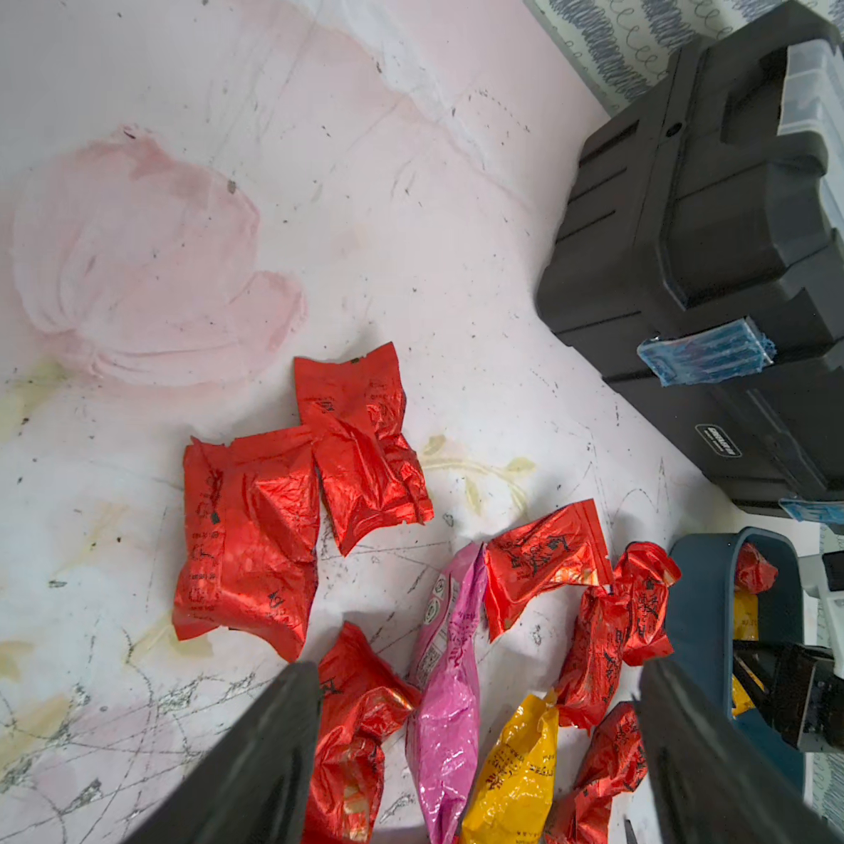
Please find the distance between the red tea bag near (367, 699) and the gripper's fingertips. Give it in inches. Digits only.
6.2
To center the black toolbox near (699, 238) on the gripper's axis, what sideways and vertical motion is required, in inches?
right by 4.7 / up by 2.0
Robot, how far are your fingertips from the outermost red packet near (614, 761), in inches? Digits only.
12.4
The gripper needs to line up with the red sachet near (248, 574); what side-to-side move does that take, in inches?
left by 3.7
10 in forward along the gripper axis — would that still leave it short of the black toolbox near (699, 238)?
No.
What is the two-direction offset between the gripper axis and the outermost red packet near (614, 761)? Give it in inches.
right by 3.7 / down by 10.5
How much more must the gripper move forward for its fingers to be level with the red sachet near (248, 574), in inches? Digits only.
3.4
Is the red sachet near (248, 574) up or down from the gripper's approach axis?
down
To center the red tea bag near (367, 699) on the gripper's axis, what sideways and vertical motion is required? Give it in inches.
left by 2.0 / down by 4.8
